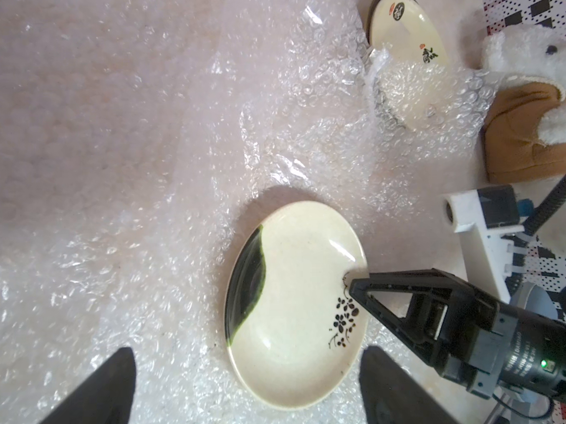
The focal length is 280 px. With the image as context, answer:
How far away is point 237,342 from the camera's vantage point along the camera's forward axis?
0.677ft

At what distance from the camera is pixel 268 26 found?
23.5 centimetres

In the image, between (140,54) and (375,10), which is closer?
(140,54)

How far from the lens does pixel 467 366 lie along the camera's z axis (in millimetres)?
227

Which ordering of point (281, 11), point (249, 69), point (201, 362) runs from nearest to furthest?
point (201, 362)
point (249, 69)
point (281, 11)

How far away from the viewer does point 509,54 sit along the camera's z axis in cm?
43.0

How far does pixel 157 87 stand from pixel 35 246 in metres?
0.115

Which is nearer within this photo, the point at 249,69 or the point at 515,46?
the point at 249,69

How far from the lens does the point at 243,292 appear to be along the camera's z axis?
0.691ft

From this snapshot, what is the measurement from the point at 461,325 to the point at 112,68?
0.299 m

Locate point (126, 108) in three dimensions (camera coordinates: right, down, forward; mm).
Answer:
(-99, -61, 164)

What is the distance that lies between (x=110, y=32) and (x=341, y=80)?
0.689 feet

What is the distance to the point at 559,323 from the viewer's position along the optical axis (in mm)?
250

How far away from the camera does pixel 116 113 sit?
160 millimetres

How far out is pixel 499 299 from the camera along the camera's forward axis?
24.8 centimetres

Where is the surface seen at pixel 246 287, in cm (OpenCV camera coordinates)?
(-2.9, 5.4, 21.3)

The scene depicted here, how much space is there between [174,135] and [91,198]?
0.212 ft

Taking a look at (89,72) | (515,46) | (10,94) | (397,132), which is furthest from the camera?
(515,46)

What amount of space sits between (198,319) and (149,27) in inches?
7.40

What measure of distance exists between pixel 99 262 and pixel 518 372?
296 mm

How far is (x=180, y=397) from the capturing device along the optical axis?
182 mm

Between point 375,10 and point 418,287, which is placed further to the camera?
point 375,10

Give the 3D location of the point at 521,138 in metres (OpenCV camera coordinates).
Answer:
(0.317, -0.094, 0.424)
